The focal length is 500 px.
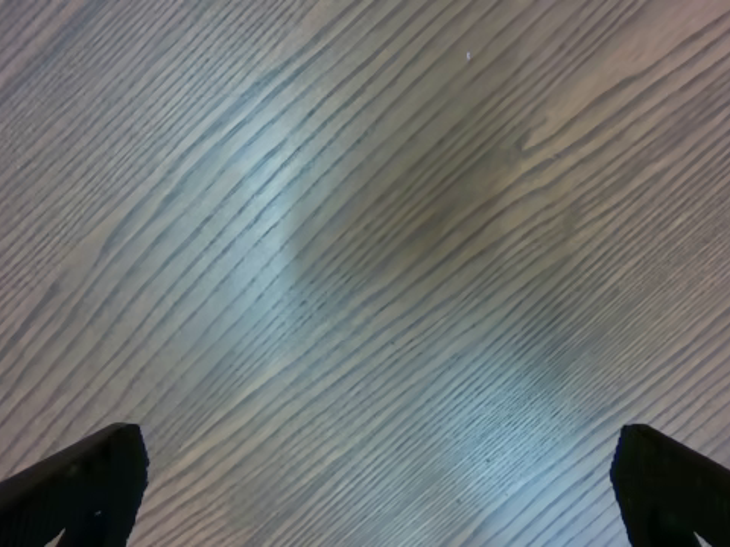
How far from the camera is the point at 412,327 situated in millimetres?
290

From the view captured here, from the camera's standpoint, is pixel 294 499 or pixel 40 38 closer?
pixel 40 38

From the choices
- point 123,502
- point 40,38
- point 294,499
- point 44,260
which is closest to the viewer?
point 123,502

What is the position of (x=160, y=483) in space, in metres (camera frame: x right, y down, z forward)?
(-0.126, 0.130, 0.304)

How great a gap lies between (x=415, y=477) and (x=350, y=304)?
121 millimetres

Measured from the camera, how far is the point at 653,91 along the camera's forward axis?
0.880 feet

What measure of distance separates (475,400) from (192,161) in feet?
0.704

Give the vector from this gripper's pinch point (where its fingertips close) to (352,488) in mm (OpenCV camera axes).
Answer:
(-9, 101, 215)

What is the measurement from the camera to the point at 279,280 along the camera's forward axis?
28.1 centimetres

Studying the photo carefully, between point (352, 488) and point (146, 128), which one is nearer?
point (146, 128)

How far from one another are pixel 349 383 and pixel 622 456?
0.704 ft

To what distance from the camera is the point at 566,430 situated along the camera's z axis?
0.308m

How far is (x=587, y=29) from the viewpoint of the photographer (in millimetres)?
260

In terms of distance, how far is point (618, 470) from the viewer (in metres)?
0.094

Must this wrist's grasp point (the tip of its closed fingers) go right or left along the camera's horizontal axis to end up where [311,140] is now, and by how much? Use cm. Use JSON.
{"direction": "left", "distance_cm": 3.0}

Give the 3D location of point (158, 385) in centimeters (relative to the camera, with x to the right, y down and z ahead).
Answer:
(-12.1, 6.6, 29.1)

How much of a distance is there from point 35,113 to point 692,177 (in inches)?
14.27

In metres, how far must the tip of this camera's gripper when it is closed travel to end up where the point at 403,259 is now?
0.193

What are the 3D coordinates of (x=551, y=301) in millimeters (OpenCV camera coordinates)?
(110, 17, 290)

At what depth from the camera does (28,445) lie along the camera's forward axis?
296 mm

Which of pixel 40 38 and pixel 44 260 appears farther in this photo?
pixel 44 260

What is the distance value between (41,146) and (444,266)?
22.8cm

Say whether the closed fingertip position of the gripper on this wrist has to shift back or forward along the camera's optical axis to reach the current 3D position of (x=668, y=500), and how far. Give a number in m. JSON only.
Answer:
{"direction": "back", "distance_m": 0.018}

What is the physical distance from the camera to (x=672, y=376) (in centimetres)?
30.3

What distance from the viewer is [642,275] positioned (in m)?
0.289

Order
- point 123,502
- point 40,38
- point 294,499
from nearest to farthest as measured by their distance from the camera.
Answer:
point 123,502
point 40,38
point 294,499

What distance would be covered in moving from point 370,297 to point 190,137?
0.131 meters
